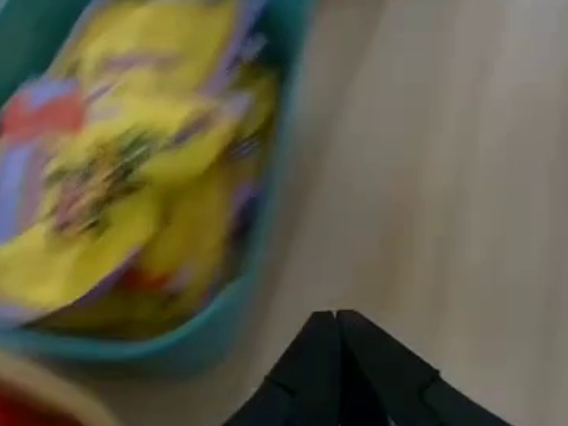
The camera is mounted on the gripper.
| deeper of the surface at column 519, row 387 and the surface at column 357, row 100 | The surface at column 357, row 100. |
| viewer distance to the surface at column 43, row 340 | 125 millimetres. |
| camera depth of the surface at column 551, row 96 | 232 millimetres. |
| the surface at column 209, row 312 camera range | 140 millimetres. |
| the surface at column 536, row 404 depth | 162 millimetres. |
